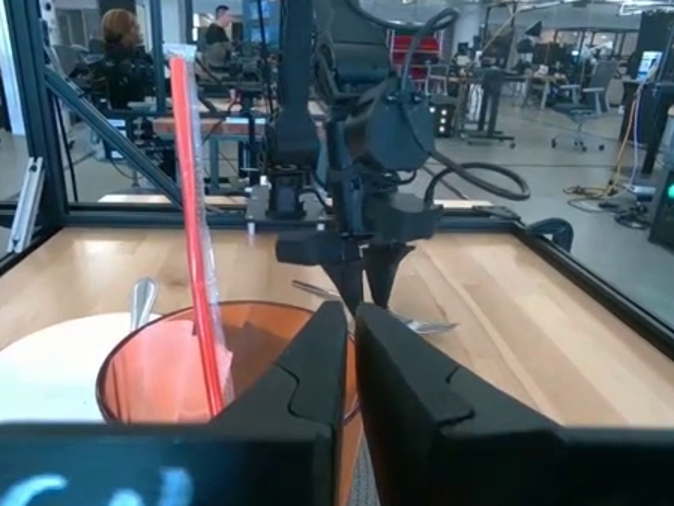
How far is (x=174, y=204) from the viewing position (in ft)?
2.65

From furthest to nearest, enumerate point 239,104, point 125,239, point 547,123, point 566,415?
point 547,123
point 239,104
point 125,239
point 566,415

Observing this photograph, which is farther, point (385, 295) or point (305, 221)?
point (305, 221)

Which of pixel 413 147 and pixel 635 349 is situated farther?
pixel 635 349

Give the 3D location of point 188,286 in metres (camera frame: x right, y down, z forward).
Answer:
(-0.185, 0.041, 0.589)

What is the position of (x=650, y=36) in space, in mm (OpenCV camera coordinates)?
(2305, -1596, 3725)

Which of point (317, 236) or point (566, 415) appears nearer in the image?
point (566, 415)

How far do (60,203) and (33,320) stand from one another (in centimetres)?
32.9

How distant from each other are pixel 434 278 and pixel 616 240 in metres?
3.28

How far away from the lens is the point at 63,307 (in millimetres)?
518

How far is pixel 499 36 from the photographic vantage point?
4617 mm

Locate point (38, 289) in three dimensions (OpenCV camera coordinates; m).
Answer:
(-0.359, 0.043, 0.556)

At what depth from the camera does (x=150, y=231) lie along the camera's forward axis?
29.87 inches

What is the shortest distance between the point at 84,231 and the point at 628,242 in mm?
3555

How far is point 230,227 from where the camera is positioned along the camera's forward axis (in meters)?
0.80

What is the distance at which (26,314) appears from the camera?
499mm

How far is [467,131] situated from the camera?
491.5cm

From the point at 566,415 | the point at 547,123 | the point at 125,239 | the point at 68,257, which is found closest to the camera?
the point at 566,415

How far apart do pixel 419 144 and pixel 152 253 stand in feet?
1.41

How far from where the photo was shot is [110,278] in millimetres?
594

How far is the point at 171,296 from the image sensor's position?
22.10 inches

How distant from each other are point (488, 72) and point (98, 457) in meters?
5.19

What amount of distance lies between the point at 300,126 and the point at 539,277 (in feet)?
1.29
